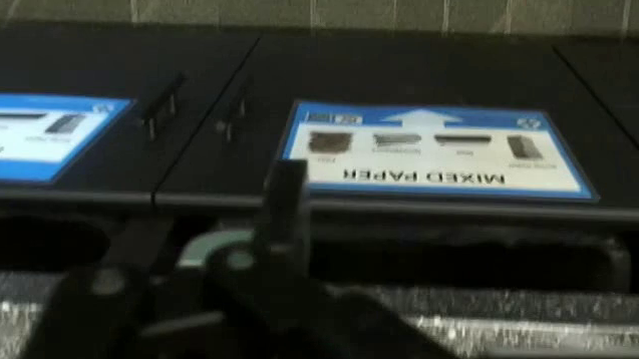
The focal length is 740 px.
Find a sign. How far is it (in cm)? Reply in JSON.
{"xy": [403, 149], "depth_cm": 73.2}
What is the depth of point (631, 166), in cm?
70.6
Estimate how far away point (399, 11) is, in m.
1.250
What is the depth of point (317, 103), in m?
0.860
